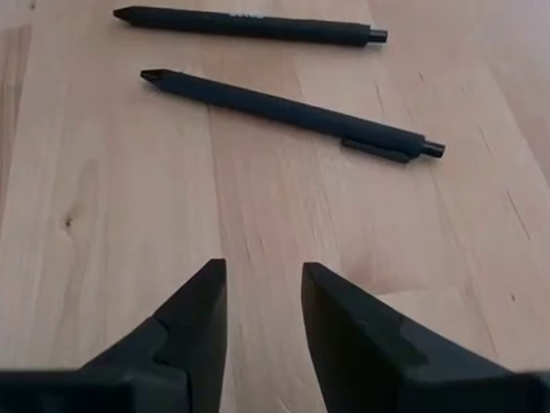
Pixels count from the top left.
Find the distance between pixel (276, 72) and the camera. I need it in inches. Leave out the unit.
8.5
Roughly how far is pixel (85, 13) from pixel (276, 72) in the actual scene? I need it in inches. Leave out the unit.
4.6
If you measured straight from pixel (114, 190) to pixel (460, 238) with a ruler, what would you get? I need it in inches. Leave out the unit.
5.8
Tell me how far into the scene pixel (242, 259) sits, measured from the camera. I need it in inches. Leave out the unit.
6.7
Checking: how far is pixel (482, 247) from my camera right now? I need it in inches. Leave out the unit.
7.0
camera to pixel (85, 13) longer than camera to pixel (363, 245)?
yes
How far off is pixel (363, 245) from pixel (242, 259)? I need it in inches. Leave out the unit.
2.0
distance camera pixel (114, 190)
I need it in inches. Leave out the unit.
7.2
